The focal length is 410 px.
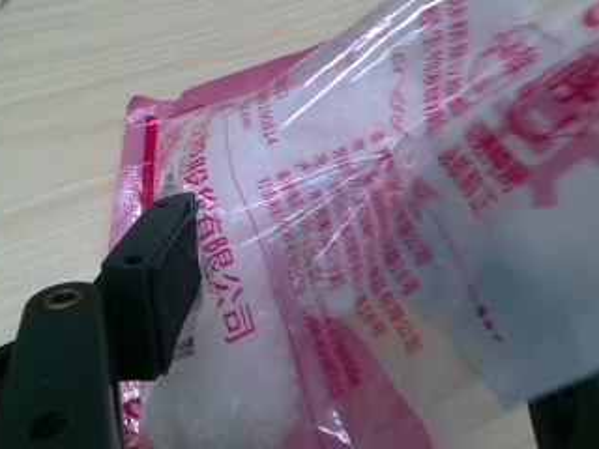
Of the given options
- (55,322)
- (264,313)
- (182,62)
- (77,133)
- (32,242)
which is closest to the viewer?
(55,322)

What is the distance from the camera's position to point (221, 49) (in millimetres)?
210

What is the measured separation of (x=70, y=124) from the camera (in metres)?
0.181

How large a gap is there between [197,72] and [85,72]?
57 mm

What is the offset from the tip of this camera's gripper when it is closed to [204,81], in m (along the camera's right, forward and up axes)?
(-0.051, 0.083, 0.078)

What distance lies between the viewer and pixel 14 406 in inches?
1.96

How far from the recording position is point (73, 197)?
161 mm

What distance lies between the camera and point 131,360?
2.97 inches

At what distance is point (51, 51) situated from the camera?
0.677ft

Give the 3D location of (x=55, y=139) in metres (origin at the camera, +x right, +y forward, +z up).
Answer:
(-0.110, 0.176, 0.038)

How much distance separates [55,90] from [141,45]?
1.95 inches

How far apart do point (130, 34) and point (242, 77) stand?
7.3 centimetres

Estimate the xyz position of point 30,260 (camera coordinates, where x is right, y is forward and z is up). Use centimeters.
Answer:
(-10.1, 14.7, -1.4)

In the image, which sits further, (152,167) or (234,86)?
(234,86)

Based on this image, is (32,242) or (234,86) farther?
(234,86)

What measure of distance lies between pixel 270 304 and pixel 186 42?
174mm

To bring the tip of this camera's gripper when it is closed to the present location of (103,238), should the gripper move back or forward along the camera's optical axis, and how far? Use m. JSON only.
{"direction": "forward", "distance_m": 0.039}

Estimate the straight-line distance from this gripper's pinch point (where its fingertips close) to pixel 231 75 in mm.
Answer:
122

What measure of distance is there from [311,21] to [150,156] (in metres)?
0.120

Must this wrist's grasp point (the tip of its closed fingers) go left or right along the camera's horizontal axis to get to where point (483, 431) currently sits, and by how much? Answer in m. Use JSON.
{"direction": "right", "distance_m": 0.045}

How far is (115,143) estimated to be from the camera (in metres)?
0.176

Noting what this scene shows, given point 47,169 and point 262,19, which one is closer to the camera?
point 47,169

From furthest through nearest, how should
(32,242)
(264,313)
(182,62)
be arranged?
(182,62) > (32,242) > (264,313)

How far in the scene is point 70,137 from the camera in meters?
0.177

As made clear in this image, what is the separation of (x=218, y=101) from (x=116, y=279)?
132 mm

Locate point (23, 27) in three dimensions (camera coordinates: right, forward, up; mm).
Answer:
(-153, 217, 110)

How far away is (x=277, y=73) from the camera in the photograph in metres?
0.198
